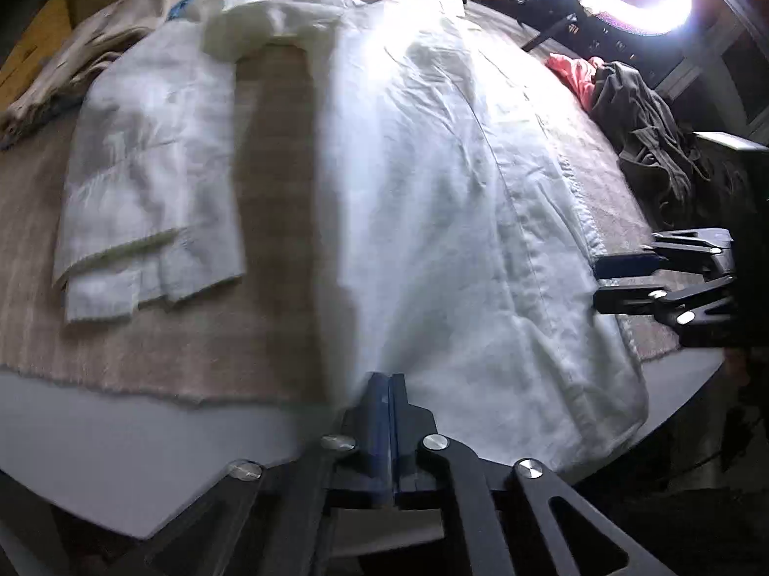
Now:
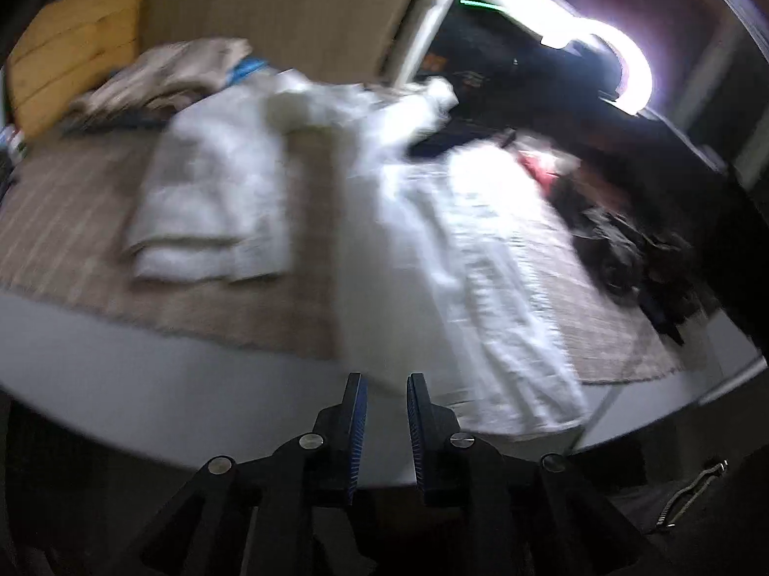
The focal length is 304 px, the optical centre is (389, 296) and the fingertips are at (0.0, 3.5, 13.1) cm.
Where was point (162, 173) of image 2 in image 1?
[80, 163]
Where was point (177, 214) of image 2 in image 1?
[98, 218]
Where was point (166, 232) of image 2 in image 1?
[87, 249]
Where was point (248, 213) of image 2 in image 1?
[180, 190]
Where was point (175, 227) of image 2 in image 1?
[96, 239]
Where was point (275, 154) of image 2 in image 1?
[219, 93]
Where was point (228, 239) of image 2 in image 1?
[158, 239]
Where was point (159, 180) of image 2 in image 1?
[77, 175]
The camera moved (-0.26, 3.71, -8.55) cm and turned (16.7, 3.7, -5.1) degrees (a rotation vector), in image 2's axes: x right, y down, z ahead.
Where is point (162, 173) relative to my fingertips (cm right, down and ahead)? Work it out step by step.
Same point in image 1: (80, 163)
Lens distortion: too large to triangulate
Depth by eye ~ 19.9 cm
Right of the camera ~ -20.4 cm
Down from the camera ~ -11.1 cm
From the fingertips = (right, down, depth) - fingertips = (-20.4, -11.1, 19.9) - (0.0, 3.5, 13.1) = (-20.4, -14.6, 6.8) cm
Between the fingers? no
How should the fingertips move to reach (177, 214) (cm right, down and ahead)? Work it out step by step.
Same point in image 1: (98, 218)
Lens distortion: too large to triangulate
Depth by eye ~ 19.0 cm
Right of the camera ~ -16.6 cm
Down from the camera ~ -6.5 cm
From the fingertips = (right, down, depth) - fingertips = (-16.6, -6.5, 19.0) - (0.0, 3.5, 13.1) = (-16.6, -10.0, 5.9) cm
Between the fingers? no
